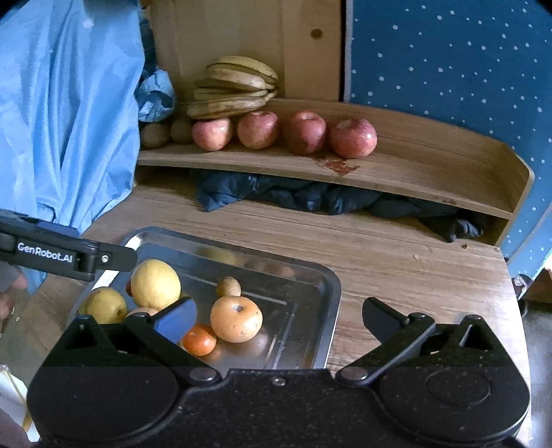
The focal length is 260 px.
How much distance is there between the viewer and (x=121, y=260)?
0.520 ft

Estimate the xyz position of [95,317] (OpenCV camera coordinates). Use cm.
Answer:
(-19.3, 8.4, 21.0)

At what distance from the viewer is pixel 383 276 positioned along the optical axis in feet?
0.95

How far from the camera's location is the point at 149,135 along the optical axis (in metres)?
0.41

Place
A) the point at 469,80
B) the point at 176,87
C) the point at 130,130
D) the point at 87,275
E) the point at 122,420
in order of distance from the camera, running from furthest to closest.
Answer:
1. the point at 176,87
2. the point at 130,130
3. the point at 469,80
4. the point at 87,275
5. the point at 122,420

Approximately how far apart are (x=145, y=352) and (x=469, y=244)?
1.348 feet

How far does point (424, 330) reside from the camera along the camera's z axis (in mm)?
74

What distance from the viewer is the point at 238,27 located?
312mm

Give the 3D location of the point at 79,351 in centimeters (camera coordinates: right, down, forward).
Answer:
(-5.8, 3.3, 5.2)

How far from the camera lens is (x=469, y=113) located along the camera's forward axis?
0.952ft

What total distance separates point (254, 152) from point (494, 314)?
41.4cm

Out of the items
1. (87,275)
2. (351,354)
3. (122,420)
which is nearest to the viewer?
(122,420)

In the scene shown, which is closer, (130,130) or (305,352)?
(305,352)

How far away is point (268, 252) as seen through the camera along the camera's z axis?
1.005 feet

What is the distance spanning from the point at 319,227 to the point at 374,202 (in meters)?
0.09

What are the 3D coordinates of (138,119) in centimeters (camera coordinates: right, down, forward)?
(-26.1, -22.0, 38.9)

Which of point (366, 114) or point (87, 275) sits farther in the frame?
point (366, 114)

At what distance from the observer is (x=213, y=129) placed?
0.36 m

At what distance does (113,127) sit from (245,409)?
1.519ft

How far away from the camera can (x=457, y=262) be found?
0.29m

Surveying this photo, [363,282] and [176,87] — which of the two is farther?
[176,87]

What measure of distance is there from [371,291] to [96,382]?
0.28 meters

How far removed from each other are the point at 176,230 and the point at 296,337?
0.776ft
